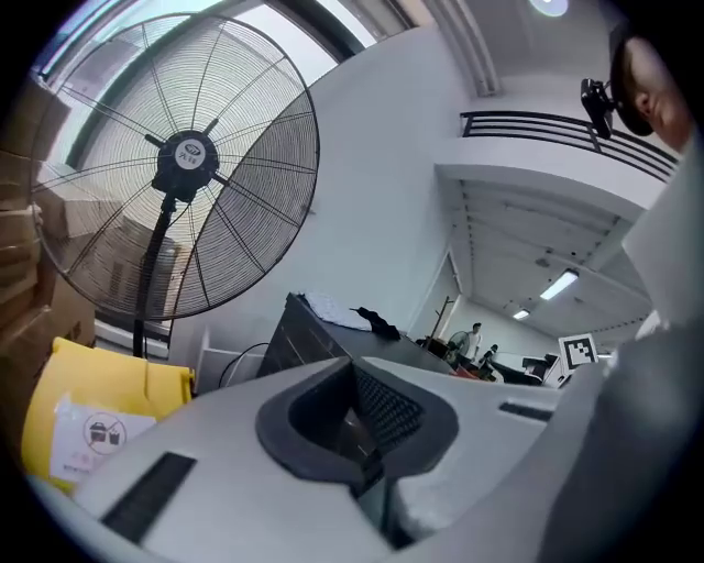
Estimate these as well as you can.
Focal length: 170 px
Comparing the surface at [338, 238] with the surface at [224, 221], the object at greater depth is the surface at [338, 238].
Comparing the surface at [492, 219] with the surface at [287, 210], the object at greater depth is the surface at [492, 219].
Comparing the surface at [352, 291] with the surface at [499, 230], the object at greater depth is the surface at [499, 230].
